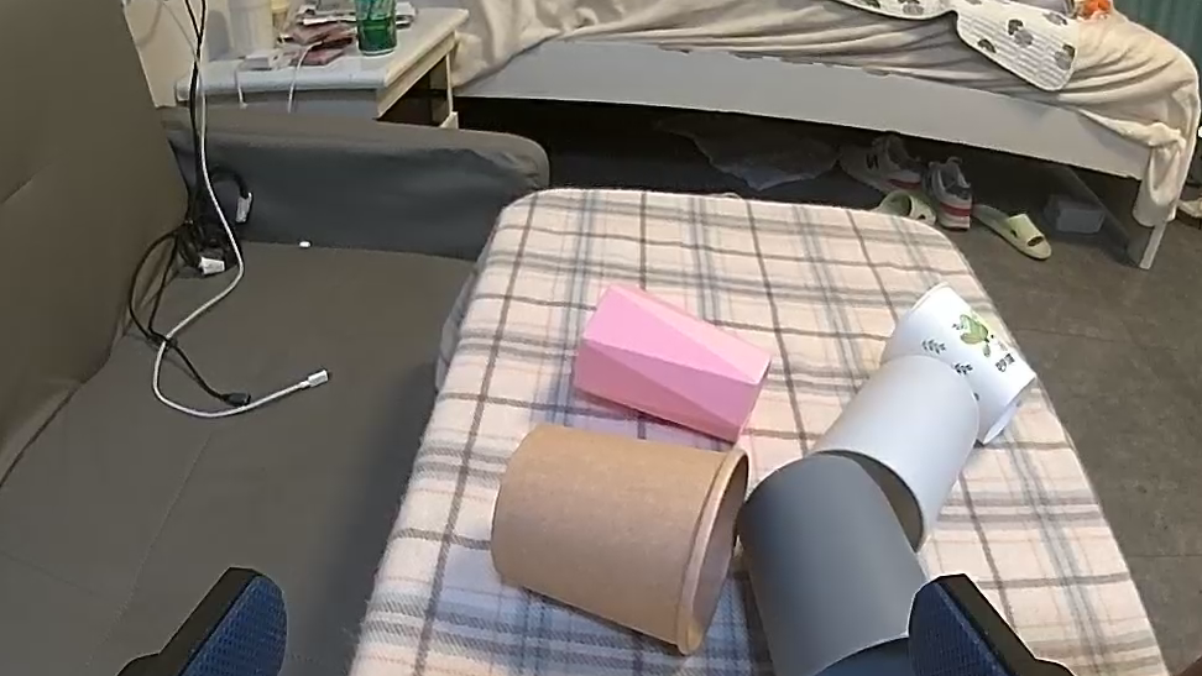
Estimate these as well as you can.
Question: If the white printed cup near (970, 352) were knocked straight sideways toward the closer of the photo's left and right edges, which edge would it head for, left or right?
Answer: Right

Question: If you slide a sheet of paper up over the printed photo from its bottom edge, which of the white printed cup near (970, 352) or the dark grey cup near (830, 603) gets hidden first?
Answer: The dark grey cup

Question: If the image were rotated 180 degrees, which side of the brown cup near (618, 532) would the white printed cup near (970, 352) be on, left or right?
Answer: Left

